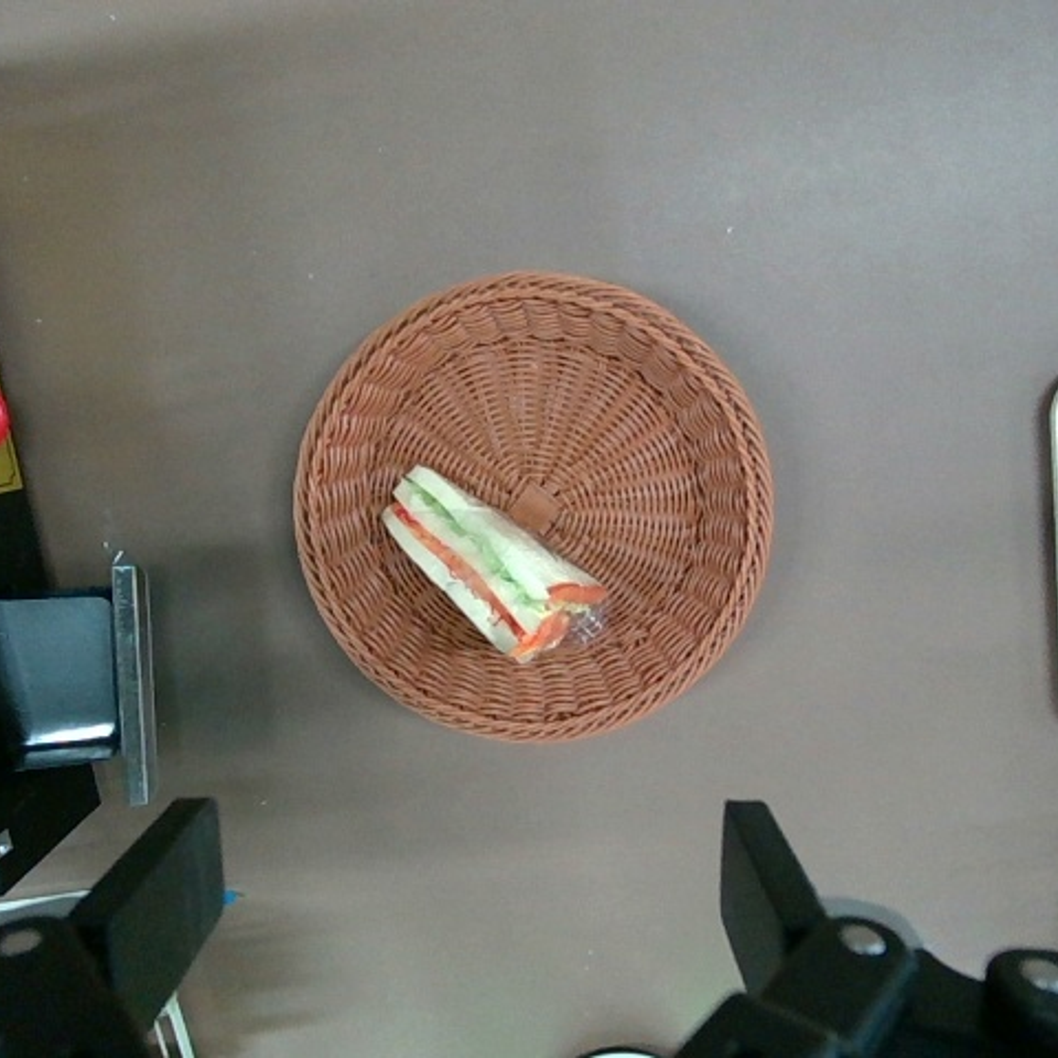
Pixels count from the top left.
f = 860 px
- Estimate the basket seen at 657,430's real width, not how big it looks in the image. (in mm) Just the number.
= 292
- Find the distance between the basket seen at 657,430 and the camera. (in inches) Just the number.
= 21.6
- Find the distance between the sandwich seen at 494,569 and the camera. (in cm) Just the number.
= 48.4
